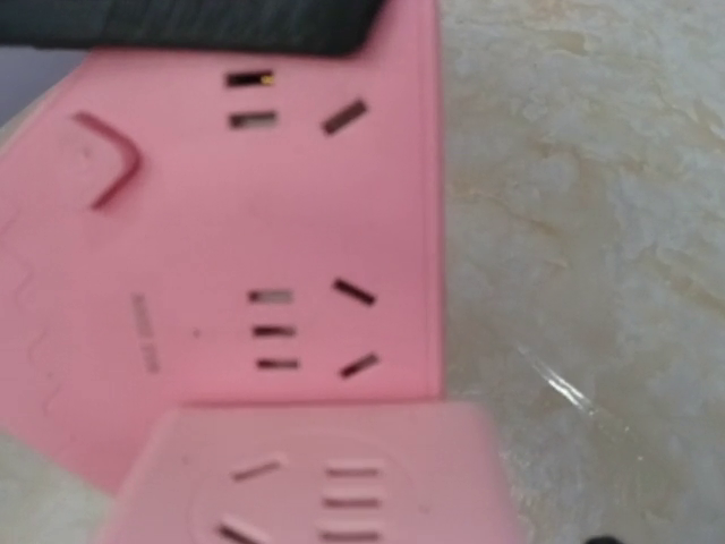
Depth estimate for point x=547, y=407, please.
10.0 in

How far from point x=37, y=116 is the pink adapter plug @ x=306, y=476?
2.8 in

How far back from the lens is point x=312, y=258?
3.6 in

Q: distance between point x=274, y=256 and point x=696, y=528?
9.0 in

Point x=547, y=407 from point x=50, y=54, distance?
19.6 in

